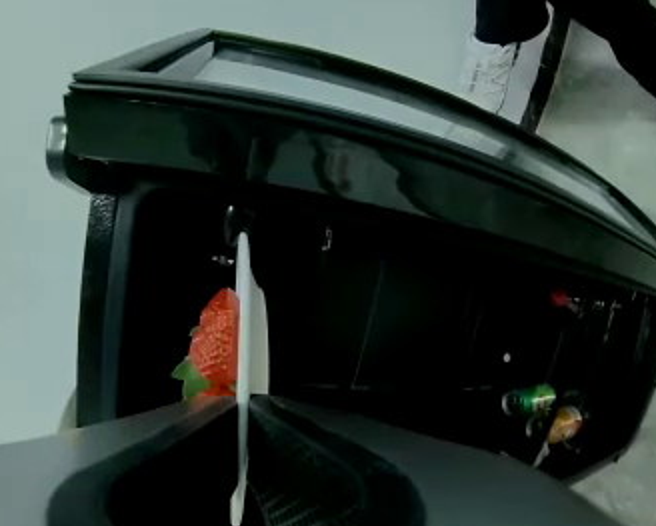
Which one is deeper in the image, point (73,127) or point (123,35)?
point (123,35)
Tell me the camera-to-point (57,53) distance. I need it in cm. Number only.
47.4
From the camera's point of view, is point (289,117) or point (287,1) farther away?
point (287,1)
